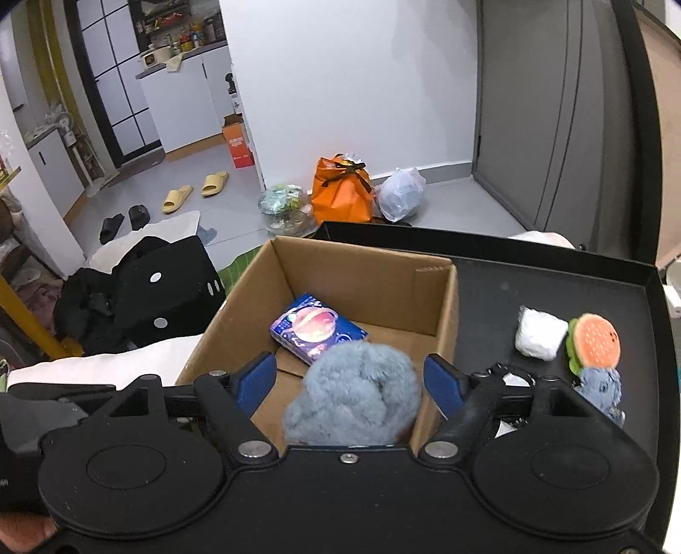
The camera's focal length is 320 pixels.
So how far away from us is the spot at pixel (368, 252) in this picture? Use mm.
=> 234
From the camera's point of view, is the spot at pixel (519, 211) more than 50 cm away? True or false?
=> true
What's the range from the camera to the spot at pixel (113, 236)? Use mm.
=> 1366
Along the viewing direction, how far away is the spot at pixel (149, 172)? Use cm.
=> 195.6
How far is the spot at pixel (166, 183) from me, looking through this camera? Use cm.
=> 173.1
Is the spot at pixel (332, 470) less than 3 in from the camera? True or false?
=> true
